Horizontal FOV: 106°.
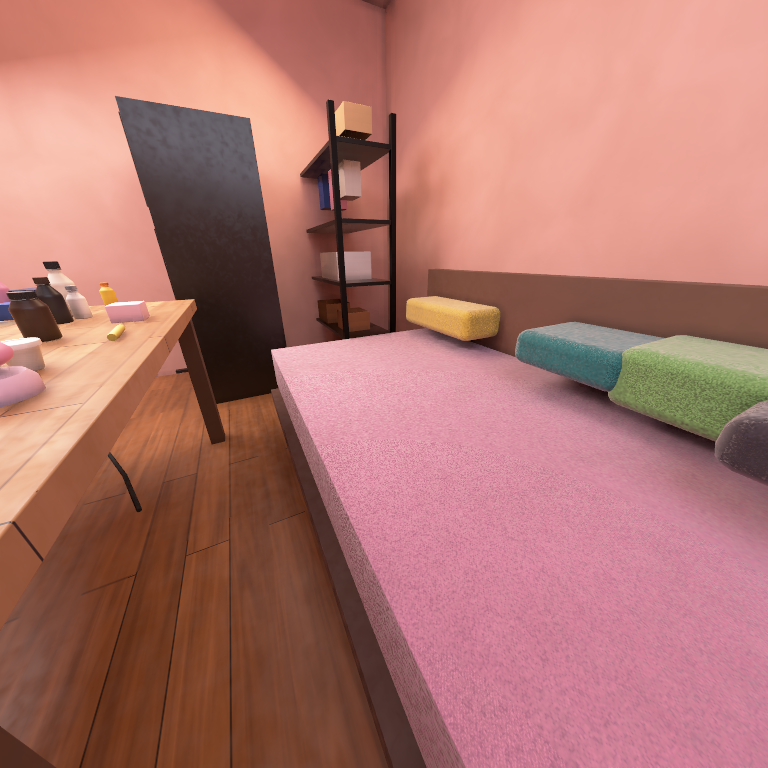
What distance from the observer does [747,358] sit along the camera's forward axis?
693 mm

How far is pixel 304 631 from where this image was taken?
0.74 m

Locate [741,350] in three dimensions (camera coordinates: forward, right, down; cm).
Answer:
(74.9, 93.9, -8.8)

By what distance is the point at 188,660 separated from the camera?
0.69 metres

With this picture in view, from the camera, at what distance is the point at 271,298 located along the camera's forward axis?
1825 mm

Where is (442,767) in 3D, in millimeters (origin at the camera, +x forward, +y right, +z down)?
(366, 75, 493)

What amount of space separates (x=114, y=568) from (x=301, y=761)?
79.1 cm

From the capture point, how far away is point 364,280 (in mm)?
2106

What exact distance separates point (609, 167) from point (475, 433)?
123.4 centimetres

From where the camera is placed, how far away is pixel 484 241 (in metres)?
1.77

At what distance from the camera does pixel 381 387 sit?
1.16 metres

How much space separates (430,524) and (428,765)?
1.054ft

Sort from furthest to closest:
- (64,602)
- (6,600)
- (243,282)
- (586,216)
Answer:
(243,282), (586,216), (64,602), (6,600)

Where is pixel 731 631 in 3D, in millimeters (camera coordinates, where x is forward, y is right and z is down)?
(403, 491, 350)

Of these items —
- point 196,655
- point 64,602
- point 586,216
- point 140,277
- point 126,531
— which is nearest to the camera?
point 196,655

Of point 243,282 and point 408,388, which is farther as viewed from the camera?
point 243,282

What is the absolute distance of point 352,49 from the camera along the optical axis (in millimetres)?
2170

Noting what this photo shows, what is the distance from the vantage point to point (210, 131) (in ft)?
4.68

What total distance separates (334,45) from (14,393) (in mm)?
3068

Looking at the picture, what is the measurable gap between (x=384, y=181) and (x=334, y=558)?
2.97m

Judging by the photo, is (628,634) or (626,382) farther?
(626,382)

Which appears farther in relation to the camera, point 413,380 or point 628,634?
point 413,380

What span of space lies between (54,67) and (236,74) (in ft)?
3.20
